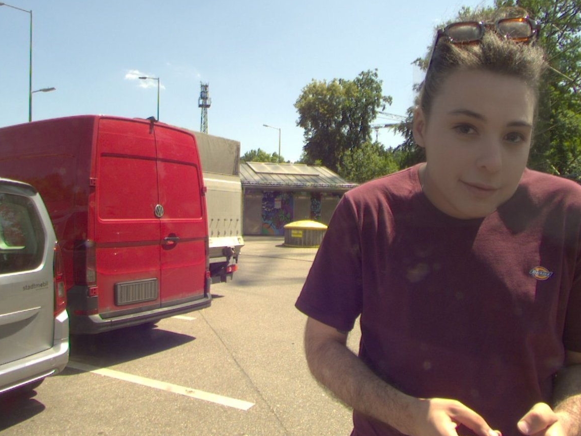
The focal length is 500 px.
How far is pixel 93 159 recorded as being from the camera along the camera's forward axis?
472 cm

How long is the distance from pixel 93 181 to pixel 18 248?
1350 millimetres

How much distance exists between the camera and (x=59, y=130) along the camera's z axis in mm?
4967

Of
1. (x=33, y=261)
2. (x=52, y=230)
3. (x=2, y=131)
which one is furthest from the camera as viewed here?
(x=2, y=131)

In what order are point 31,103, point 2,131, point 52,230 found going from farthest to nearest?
1. point 31,103
2. point 2,131
3. point 52,230

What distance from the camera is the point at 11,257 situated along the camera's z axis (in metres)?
3.40

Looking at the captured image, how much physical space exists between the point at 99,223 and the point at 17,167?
1.46m

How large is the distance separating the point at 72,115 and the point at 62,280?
1846mm

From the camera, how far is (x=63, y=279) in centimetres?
382

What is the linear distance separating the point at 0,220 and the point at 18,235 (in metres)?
0.17

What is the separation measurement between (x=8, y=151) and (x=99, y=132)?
1.53 meters

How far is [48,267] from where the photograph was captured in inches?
145

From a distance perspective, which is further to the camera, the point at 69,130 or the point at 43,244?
the point at 69,130

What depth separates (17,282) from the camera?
11.0 feet

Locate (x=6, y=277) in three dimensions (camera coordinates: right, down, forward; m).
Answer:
(-2.08, 0.40, 3.27)

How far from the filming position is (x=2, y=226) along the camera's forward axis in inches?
129

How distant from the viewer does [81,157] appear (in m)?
4.78

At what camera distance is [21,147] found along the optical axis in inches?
208

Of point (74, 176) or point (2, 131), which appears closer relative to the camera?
point (74, 176)

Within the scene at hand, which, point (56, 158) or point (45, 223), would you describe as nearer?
point (45, 223)

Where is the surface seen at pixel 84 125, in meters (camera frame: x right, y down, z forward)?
(-2.23, -0.91, 4.83)

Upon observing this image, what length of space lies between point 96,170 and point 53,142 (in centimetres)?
73

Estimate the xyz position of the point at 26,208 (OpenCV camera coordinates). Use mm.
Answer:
(-2096, -72, 3545)
